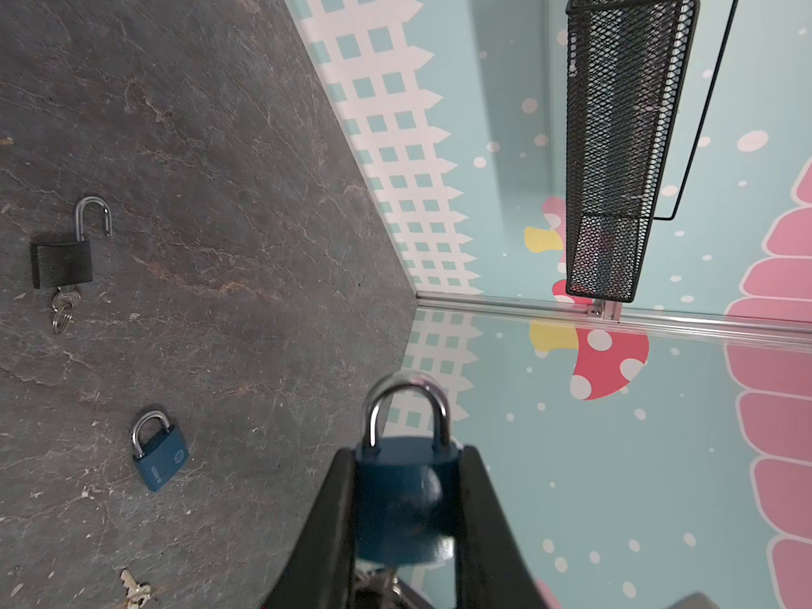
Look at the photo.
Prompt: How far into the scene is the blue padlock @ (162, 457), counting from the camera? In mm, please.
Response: roughly 333 mm

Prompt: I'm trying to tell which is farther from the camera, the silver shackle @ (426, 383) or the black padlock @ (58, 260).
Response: the black padlock

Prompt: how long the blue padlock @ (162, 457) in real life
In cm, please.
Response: roughly 6.0 cm

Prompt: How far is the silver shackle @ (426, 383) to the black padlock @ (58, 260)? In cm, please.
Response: roughly 29.5 cm

